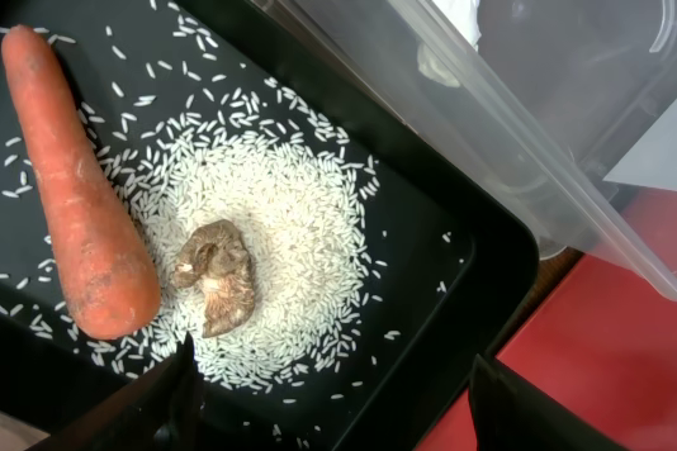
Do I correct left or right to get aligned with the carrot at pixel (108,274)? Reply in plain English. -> With respect to the fingers, the carrot at pixel (108,274) is located on the left.
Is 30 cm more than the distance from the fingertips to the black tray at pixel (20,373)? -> Yes.
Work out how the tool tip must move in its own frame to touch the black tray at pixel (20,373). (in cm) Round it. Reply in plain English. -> Using the gripper's own axes, the move from the fingertips to the black tray at pixel (20,373) is 13 cm to the left, 6 cm down and 6 cm forward.
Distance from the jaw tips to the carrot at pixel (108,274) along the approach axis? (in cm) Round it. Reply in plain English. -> Counting only the direction the gripper points, the carrot at pixel (108,274) is ahead of the jaw tips by 6 cm.
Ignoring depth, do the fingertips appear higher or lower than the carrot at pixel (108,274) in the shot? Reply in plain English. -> In the shot, the fingertips appear lower than the carrot at pixel (108,274).
